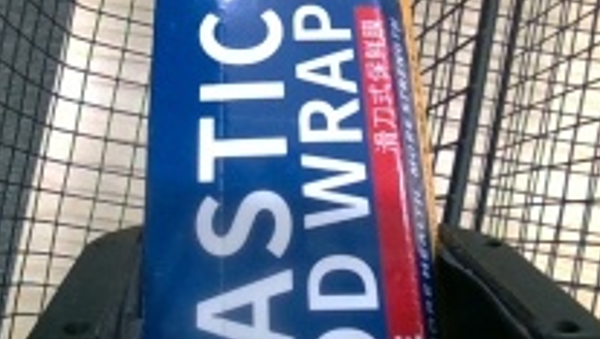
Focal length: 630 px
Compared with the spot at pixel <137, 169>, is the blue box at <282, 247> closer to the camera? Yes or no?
yes
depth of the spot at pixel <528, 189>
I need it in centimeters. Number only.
33.4
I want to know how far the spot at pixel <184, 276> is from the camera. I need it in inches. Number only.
3.2
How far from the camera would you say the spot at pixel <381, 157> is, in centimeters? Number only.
9.1
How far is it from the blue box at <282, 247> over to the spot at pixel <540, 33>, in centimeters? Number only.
29.8
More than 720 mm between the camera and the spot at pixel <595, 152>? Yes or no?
no
